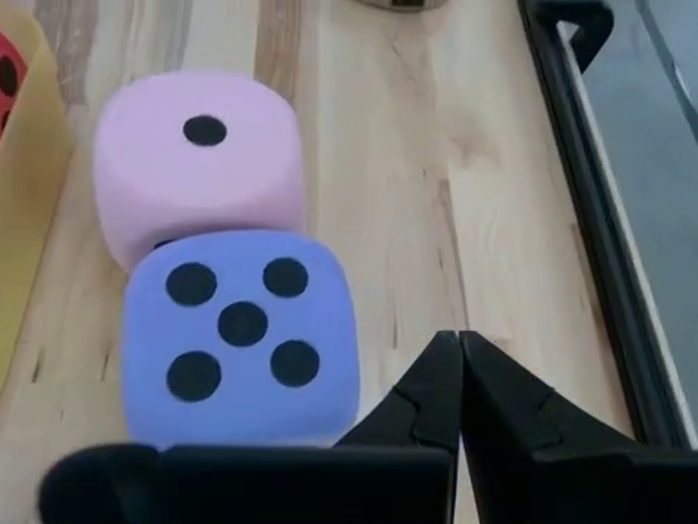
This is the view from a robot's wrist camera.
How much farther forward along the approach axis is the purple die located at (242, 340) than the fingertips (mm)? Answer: About 49mm.
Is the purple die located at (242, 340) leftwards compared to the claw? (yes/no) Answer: Yes.
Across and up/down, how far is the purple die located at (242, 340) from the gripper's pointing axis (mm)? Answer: Left 69mm, then down 26mm.
